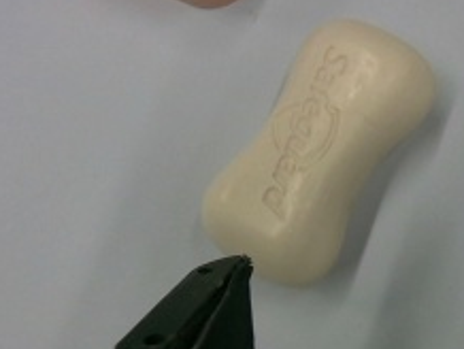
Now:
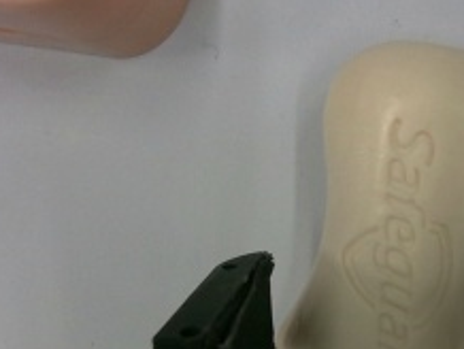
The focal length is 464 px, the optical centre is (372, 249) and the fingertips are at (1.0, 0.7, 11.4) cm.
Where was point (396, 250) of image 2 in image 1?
[305, 119]
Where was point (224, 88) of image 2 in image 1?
[252, 39]
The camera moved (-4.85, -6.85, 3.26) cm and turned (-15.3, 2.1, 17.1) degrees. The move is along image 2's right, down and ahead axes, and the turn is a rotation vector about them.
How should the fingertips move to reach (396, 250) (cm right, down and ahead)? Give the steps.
Same point in image 1: (305, 119)
Lens distortion: small
Corrected for the turn = (305, 119) rotated by (15.3, -2.1, -17.1) degrees = (219, 4)
Parallax in y = 4 − 250 = -246 px
Pixels from centre = 4 − 249 = -245 px
Depth = (focal length × move down − pixels from centre × move ahead) / parallax = (464 × (-6.85) − (-245) × 3.26) / (-246) = (-3178.4 − (-798.7)) / (-246) = -2379.7 / (-246) = 9.7 cm
Right of the camera = (x − centre x) × depth / focal length = (396 − 372) × 9.7 / 464 = 0.5 cm
Down from the camera = (y − centre y) × depth / focal length = (250 − 249) × 9.7 / 464 = 0.0 cm
From the fingertips = (right, down, depth) − fingertips = (0.5, 0.0, 9.7) − (1.0, 0.7, 11.4) = (-0.5, -0.7, -1.7) cm
If I closed now, would that point be between the fingertips? maybe
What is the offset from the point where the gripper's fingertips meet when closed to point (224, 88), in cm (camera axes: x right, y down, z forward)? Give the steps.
Same point in image 1: (252, 39)
Lens distortion: small
Corrected for the turn = (252, 39) rotated by (15.3, -2.1, -17.1) degrees = (124, -78)
Parallax in y = -78 − 88 = -166 px
Pixels from centre = -78 − 249 = -327 px
Depth = (focal length × move down − pixels from centre × move ahead) / parallax = (464 × (-6.85) − (-327) × 3.26) / (-166) = (-3178.4 − (-1066.02)) / (-166) = -2112.38 / (-166) = 12.7 cm
Right of the camera = (x − centre x) × depth / focal length = (224 − 372) × 12.7 / 464 = -4.1 cm
Down from the camera = (y − centre y) × depth / focal length = (88 − 249) × 12.7 / 464 = -4.4 cm
From the fingertips = (right, down, depth) − fingertips = (-4.1, -4.4, 12.7) − (1.0, 0.7, 11.4) = (-5.1, -5.1, 1.3) cm
If I closed now, would that point be between the fingertips? no
